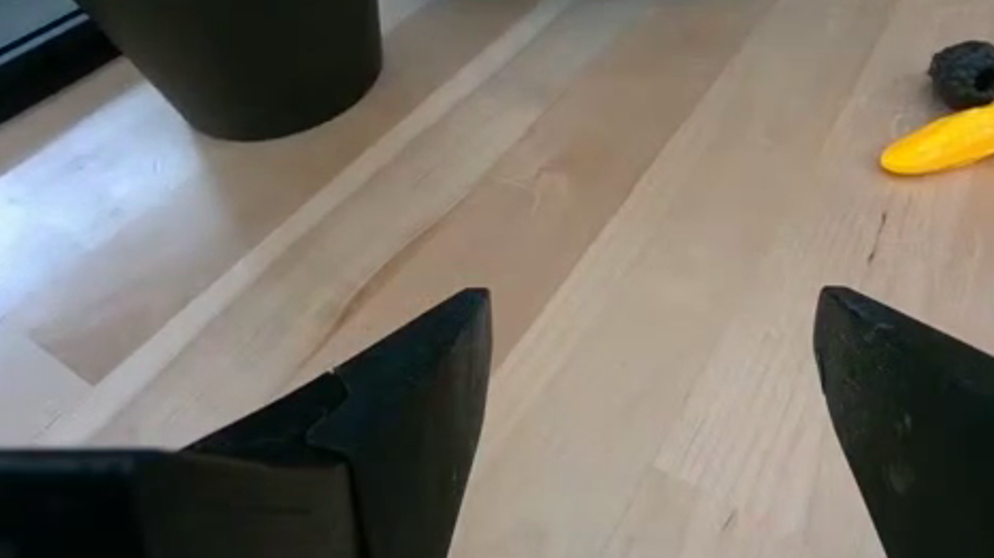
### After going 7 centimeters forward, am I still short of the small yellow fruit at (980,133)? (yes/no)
Yes

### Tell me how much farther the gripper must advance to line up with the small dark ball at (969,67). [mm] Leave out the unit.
135

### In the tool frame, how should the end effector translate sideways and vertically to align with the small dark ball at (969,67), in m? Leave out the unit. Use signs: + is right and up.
(0.121, 0.021)

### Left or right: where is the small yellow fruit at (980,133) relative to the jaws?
right

